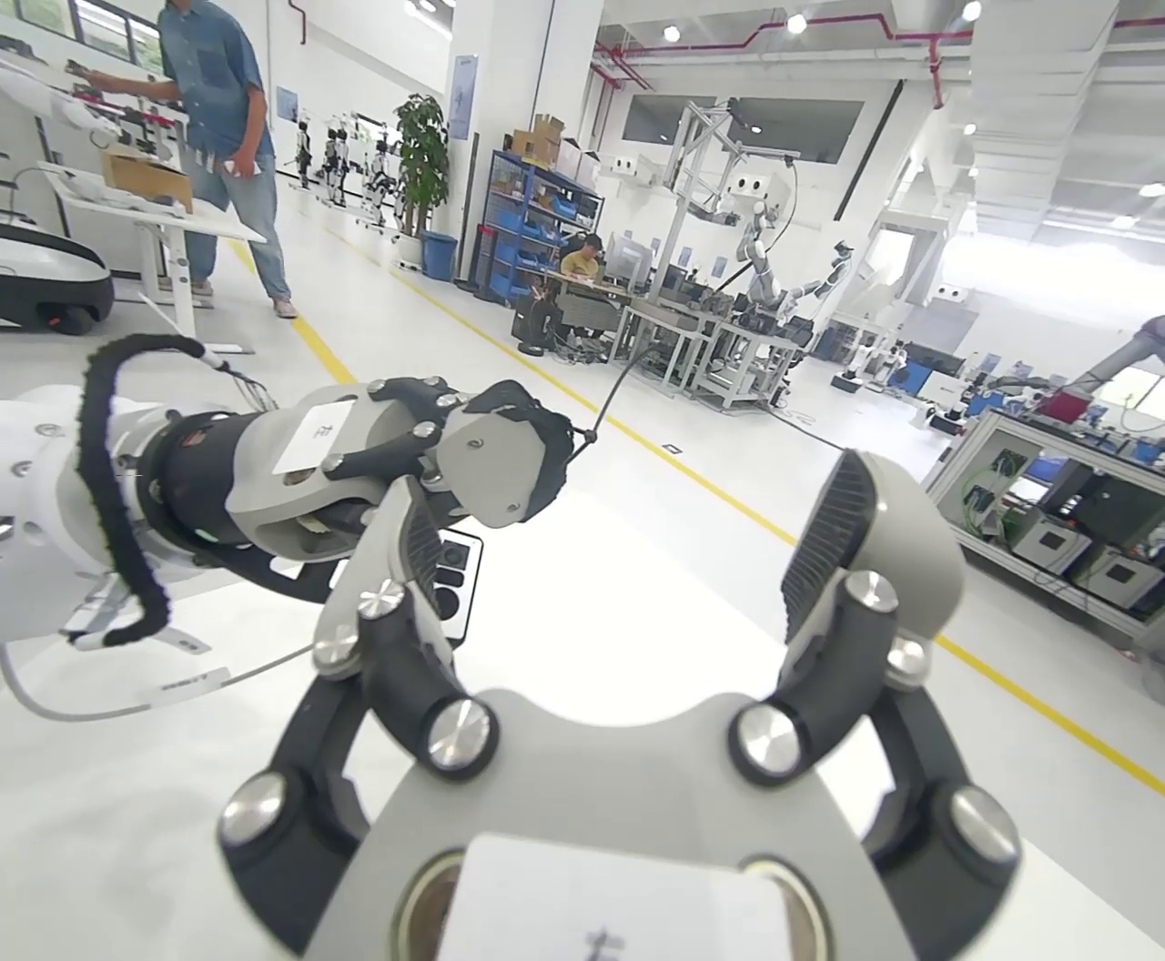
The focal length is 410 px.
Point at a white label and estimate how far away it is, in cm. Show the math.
Location: (528, 899)
Opposite edges: (454, 897), (782, 897)
Size in pixels = 782 - 454 = 328 px
Real size ≈ 3.4 cm
Distance = focal length * real size / size in pixels = 410 * 3.4 / 328 = 4.2 cm
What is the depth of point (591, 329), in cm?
420.5
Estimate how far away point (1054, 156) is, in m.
3.876
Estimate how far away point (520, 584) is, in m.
0.492
